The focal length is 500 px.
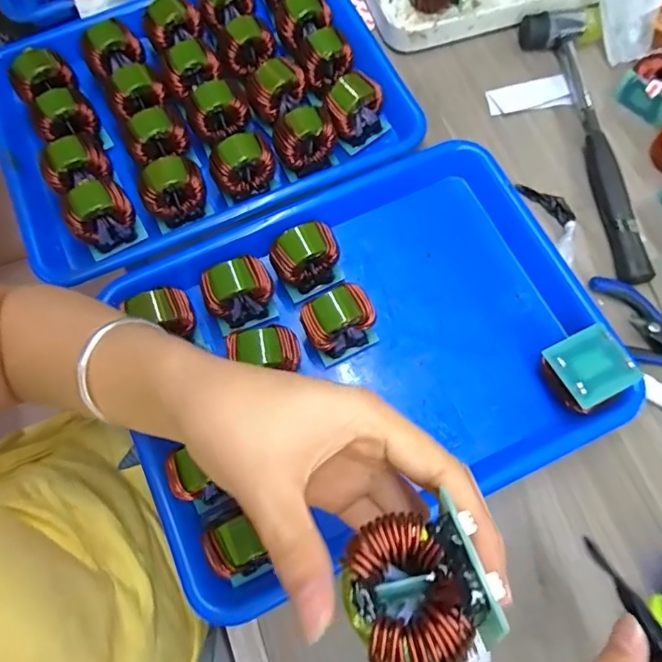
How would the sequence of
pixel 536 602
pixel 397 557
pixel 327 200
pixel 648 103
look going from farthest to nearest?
pixel 648 103 → pixel 327 200 → pixel 536 602 → pixel 397 557

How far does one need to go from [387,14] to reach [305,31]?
85 millimetres

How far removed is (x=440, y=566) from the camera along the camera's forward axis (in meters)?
0.16

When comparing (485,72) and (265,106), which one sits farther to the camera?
(485,72)

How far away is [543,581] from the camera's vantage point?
332mm

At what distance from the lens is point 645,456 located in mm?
373

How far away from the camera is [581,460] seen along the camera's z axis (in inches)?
15.14

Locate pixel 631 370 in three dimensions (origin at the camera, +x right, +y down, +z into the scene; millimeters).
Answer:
(193, 25, 325)

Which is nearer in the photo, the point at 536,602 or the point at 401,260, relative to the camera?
the point at 536,602

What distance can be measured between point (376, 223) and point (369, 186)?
30 millimetres

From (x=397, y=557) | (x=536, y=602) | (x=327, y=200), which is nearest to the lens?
(x=397, y=557)

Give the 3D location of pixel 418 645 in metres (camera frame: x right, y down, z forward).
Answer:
(0.026, 0.095, 0.152)

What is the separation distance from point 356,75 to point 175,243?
0.20 metres

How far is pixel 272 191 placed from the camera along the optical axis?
39.8 centimetres

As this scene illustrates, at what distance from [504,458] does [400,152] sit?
0.25m

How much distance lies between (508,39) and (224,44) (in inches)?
10.61

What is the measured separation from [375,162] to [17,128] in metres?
0.31

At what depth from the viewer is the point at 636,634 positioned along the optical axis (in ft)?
0.69

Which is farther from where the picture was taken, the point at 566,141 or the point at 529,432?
the point at 566,141

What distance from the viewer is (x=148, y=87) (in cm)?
41.2

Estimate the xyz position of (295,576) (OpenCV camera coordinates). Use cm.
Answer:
(-1.1, 7.6, 15.6)

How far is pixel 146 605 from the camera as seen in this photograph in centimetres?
35.6

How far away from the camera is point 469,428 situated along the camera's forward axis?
1.188ft
